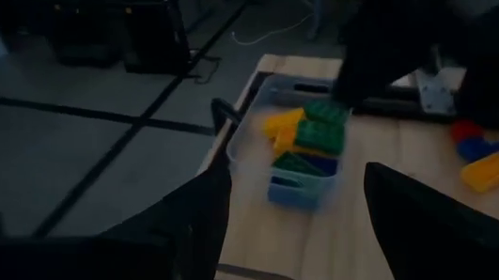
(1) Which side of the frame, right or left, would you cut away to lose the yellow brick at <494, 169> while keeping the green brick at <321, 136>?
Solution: Right
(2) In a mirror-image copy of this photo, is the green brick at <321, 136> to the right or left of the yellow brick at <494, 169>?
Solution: Right
